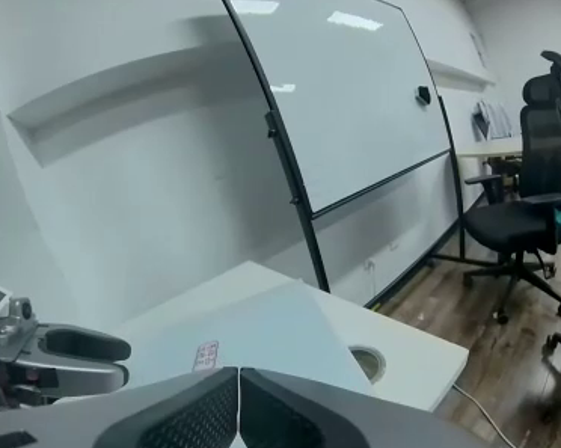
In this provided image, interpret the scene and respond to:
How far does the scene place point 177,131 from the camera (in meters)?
0.763

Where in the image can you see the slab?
(279, 320)

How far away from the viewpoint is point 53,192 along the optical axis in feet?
1.802

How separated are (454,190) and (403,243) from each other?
3.162 feet

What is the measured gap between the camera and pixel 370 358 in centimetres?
24.0

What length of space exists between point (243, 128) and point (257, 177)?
7.97 inches

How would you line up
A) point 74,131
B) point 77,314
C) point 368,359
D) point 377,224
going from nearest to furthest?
point 368,359 < point 77,314 < point 74,131 < point 377,224

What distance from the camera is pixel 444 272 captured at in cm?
144.7

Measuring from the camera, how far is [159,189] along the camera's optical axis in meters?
0.739

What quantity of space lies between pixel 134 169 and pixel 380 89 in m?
0.991

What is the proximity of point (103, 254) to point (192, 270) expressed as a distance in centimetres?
33.0

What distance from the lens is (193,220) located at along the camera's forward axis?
804 millimetres

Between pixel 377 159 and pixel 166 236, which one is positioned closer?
pixel 166 236

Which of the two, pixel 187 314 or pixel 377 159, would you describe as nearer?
pixel 187 314

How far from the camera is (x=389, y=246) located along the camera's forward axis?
4.496ft

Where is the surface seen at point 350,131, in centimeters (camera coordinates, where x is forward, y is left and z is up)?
(77.3, -24.4, 31.7)

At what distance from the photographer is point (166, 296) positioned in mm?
753

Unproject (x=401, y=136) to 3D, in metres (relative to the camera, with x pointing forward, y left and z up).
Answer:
(0.935, -0.524, 0.381)
